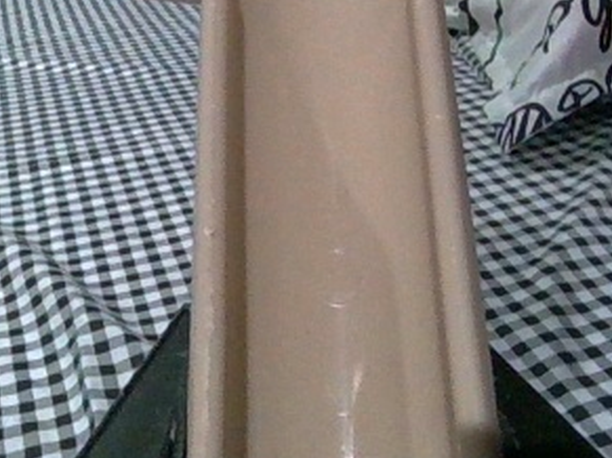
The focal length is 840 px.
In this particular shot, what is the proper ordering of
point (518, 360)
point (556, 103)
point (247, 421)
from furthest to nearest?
point (556, 103), point (518, 360), point (247, 421)

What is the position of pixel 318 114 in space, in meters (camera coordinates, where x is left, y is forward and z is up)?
(-0.001, 0.098, 0.013)

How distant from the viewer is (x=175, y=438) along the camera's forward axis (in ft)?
0.243

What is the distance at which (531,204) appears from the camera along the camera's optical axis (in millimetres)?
753

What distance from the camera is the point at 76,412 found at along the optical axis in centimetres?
55.2

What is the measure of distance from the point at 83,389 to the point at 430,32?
511mm

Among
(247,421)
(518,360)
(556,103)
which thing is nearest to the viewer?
(247,421)

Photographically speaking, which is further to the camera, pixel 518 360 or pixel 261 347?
pixel 518 360

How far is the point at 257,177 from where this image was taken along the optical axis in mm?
93

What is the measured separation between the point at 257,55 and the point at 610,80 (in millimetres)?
782

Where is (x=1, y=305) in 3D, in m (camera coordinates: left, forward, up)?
(0.242, 0.656, -0.061)

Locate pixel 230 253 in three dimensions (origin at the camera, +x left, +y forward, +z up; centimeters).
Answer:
(0.8, 8.5, -0.2)

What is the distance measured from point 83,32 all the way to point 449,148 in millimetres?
1241

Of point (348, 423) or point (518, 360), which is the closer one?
point (348, 423)

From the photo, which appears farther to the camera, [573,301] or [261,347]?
[573,301]

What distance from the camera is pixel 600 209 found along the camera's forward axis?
73.8 cm

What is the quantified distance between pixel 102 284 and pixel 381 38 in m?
0.613

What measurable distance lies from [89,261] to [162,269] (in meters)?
0.066

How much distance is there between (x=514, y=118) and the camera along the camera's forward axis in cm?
81.1

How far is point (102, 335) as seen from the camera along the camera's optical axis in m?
0.592

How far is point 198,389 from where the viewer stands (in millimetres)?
76

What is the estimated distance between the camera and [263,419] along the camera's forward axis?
0.264ft
